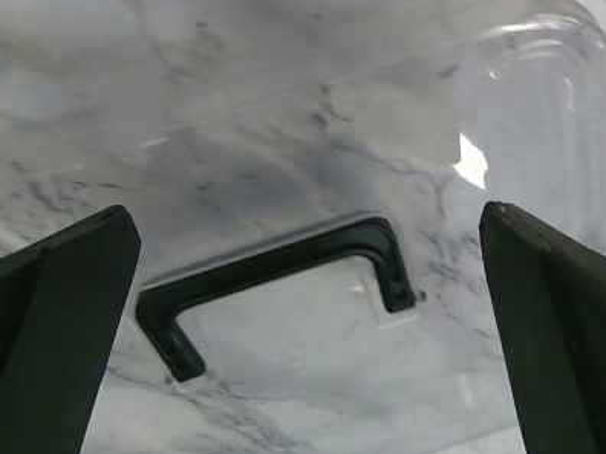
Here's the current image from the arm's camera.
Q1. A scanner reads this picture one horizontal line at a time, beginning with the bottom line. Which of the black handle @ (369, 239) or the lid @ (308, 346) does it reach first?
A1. the lid

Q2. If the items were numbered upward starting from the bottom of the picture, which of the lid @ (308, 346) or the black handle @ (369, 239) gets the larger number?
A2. the black handle

